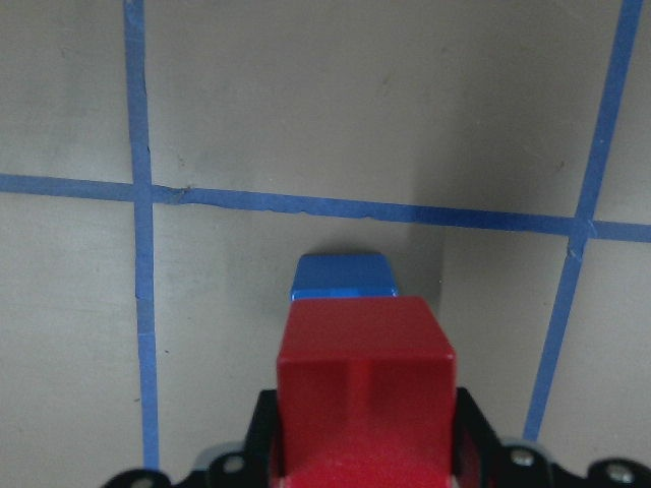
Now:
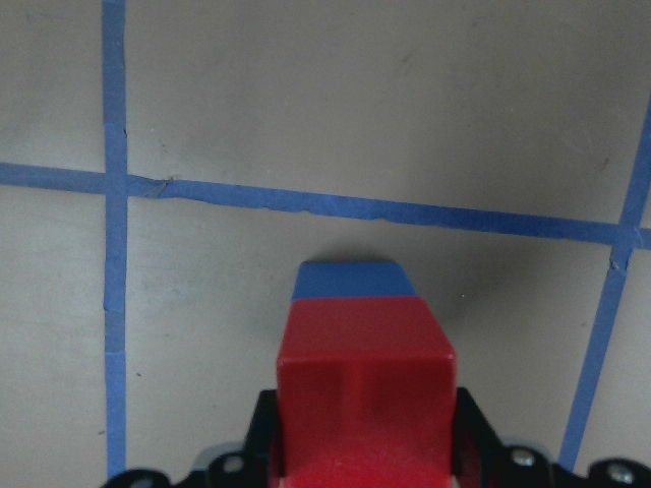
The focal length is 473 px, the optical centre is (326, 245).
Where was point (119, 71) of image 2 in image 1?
[142, 98]
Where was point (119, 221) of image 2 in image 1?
[146, 223]
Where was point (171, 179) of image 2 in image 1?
[188, 188]
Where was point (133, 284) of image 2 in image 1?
[160, 276]
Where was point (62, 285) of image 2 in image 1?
[100, 278]
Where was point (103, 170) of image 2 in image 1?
[131, 181]
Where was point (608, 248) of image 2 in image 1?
[566, 238]
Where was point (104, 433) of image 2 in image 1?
[139, 400]
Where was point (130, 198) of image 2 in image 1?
[155, 205]
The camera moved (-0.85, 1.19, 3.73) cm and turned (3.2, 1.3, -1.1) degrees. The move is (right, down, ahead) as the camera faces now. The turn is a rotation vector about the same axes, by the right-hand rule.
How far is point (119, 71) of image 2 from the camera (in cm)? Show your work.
Match in image 1: (142, 98)
Lens distortion: small
Corrected for the turn = (142, 98) rotated by (-3.2, -1.3, 1.1) degrees = (135, 122)
Parallax in y = 122 - 71 = 51 px
Pixels from centre = 122 - 245 = -123 px
Depth = (focal length · move down - pixels from centre · move ahead) / parallax = (473 · 1.19 - (-123) · 3.73) / 51 = (562.87 - (-458.79)) / 51 = 1021.66 / 51 = 20.0 cm
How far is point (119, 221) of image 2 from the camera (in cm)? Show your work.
Match in image 1: (146, 223)
Lens distortion: small
Corrected for the turn = (146, 223) rotated by (-3.2, -1.3, 1.1) degrees = (134, 246)
Parallax in y = 246 - 221 = 25 px
Pixels from centre = 246 - 245 = 1 px
Depth = (focal length · move down - pixels from centre · move ahead) / parallax = (473 · 1.19 - 1 · 3.73) / 25 = (562.87 - 3.73) / 25 = 559.14 / 25 = 22.4 cm
